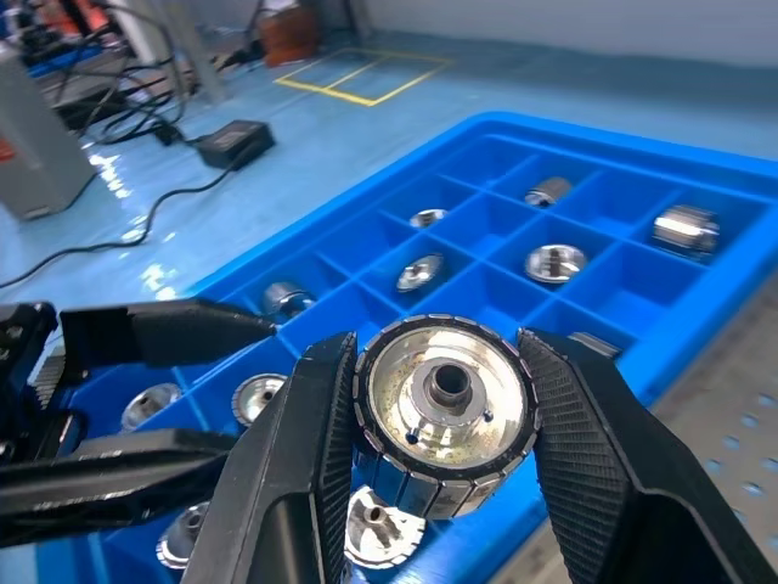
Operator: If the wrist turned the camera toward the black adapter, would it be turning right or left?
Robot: left
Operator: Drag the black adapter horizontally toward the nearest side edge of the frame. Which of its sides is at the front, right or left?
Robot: left
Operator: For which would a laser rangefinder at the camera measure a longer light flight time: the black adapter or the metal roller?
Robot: the black adapter
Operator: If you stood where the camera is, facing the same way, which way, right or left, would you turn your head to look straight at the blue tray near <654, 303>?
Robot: right
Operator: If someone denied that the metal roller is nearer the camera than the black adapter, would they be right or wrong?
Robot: wrong
